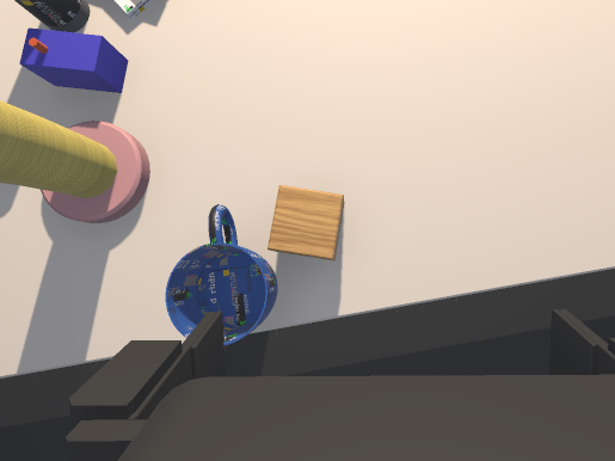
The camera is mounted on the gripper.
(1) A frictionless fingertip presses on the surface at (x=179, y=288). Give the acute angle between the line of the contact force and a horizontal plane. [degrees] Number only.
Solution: 1
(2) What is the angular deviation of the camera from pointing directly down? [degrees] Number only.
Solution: 7
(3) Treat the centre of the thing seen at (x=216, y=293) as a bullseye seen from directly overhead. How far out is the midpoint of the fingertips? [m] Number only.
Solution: 0.11
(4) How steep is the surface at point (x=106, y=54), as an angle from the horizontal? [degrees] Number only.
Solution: 90
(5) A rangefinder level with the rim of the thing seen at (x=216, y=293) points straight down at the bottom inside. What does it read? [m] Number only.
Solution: 0.07
